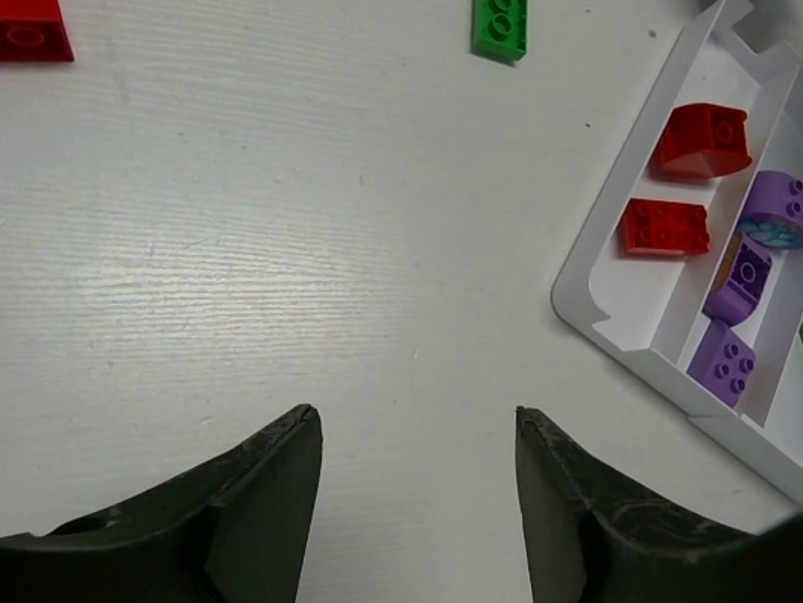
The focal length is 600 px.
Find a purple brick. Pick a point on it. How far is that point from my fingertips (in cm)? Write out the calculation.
Where the fingertips would meet: pixel (416, 420), depth ≈ 14.9 cm
Purple brick: pixel (724, 362), depth ≈ 38.2 cm
Forward = object depth - fingertip depth = 38.2 - 14.9 = 23.3 cm
Right of the fingertips ≈ 19.0 cm
Down from the fingertips ≈ -1.1 cm
Total distance = √(forward² + right² + down²) = √(23.3² + 19.0² + (-1.1)²) = 30.1 cm
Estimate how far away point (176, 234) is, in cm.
28.1
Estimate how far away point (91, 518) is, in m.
0.080
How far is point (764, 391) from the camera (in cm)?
39.1
